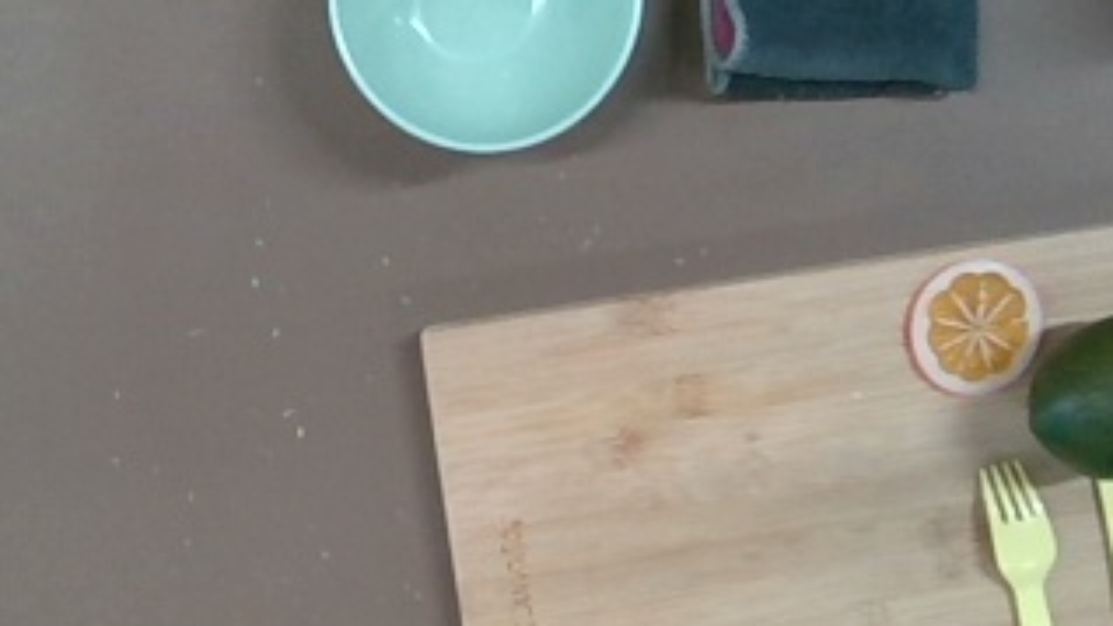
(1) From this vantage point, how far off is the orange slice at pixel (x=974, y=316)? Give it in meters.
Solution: About 0.572 meters.
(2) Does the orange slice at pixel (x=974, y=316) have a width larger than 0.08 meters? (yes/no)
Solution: No.
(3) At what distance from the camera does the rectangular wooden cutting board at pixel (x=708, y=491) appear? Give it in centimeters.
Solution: I'd estimate 58.5 centimeters.
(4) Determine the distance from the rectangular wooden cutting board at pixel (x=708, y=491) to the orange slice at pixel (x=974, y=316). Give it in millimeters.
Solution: About 134 millimeters.
